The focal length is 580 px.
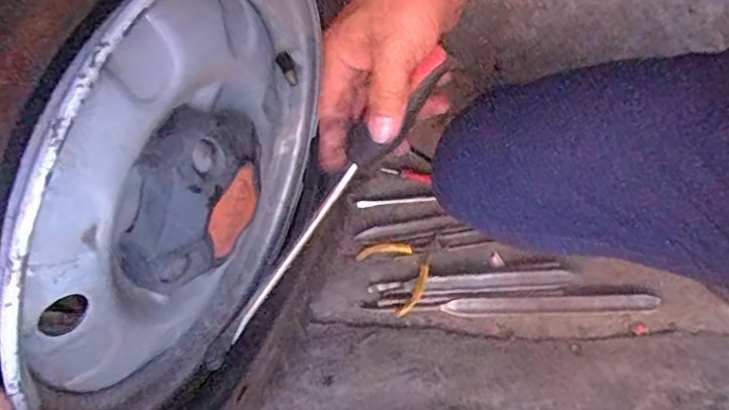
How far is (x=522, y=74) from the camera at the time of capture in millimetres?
766

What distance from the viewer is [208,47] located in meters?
0.34

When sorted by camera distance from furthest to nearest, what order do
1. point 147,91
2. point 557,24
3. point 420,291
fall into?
1. point 557,24
2. point 420,291
3. point 147,91

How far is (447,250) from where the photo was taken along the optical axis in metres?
0.65

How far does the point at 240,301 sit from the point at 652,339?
426 mm

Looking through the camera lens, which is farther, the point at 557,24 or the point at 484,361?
the point at 557,24

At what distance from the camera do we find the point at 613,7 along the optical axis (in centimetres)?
77.7

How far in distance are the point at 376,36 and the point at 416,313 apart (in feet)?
1.21

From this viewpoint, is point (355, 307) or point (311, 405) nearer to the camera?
point (311, 405)

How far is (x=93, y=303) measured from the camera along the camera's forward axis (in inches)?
12.09

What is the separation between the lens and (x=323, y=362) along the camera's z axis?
1.970ft

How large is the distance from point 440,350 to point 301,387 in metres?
0.15

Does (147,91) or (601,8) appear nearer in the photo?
(147,91)

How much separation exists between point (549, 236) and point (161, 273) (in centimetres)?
30.3

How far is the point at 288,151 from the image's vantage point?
1.697 feet

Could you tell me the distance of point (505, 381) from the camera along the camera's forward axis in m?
0.58

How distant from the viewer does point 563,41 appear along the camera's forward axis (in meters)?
0.77

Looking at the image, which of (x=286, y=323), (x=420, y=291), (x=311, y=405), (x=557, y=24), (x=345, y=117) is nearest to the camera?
(x=345, y=117)

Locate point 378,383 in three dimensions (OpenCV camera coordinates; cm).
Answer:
(1.4, 17.7, 57.9)

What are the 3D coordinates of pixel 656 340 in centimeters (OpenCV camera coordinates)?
(30.6, 14.2, 61.0)

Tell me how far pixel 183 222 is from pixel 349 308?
0.33 meters

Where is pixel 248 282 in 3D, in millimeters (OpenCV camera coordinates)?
(-102, 68, 516)
